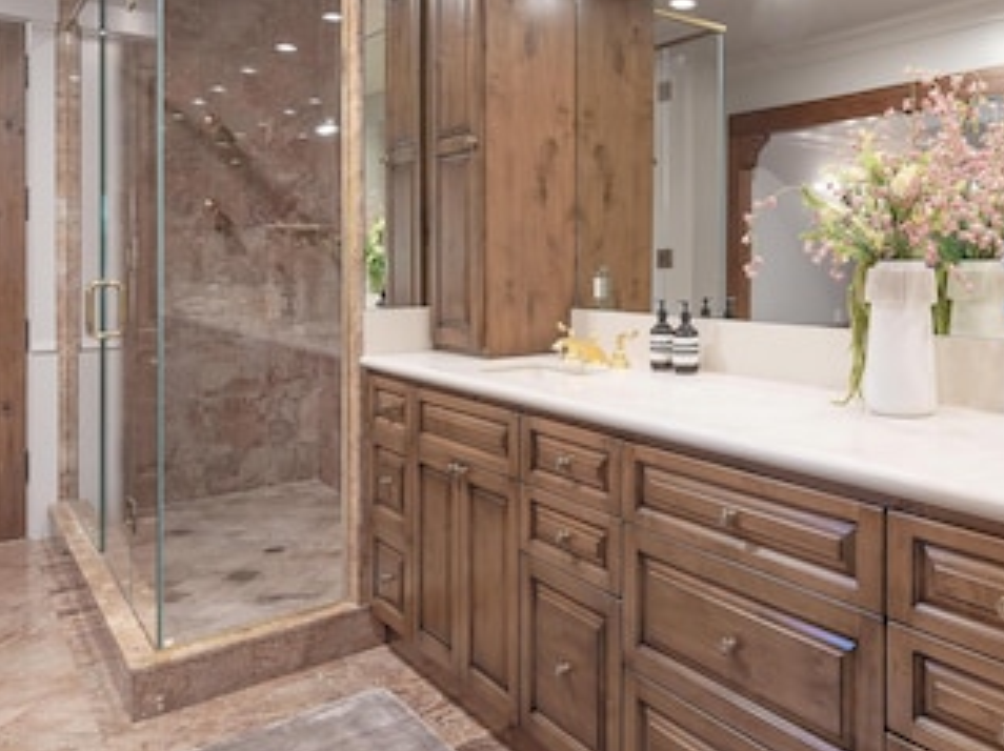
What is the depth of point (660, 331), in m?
2.620
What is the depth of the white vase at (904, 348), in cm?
184.3
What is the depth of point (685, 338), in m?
2.549
